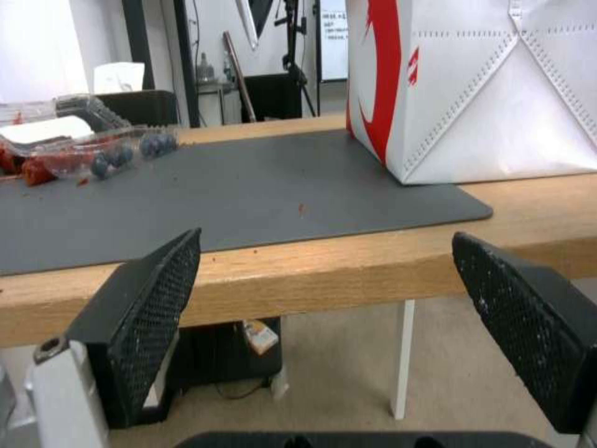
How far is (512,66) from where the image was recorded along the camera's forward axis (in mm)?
251

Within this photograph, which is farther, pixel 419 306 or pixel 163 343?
pixel 419 306

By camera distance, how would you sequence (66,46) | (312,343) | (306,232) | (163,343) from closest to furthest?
(163,343)
(306,232)
(66,46)
(312,343)

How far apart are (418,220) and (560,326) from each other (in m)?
0.140

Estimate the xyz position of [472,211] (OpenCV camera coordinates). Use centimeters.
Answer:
(12.4, -0.6, 21.4)

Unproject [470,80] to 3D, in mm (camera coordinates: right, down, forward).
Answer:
(145, -90, 253)

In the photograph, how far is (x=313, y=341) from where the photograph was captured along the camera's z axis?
1.326 meters

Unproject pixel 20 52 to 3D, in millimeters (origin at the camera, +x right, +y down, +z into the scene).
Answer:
(-649, -297, 697)

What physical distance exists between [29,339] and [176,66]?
1271mm

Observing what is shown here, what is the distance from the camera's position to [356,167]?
340mm

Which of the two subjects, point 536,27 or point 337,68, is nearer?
point 536,27

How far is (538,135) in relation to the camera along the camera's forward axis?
0.261 m

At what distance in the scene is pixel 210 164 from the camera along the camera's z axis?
416 mm

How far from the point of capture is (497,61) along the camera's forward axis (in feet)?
0.821

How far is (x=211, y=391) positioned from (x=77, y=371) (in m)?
1.215

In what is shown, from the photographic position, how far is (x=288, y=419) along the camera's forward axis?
3.400ft

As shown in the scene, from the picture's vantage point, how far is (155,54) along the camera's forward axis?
1.029 metres

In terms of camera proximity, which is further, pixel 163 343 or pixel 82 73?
pixel 82 73

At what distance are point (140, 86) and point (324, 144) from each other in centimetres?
50.1

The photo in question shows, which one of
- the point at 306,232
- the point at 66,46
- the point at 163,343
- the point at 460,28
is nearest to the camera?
the point at 163,343

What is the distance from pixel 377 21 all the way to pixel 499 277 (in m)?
0.265

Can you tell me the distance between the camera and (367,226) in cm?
20.9

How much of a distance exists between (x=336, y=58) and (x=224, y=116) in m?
1.031
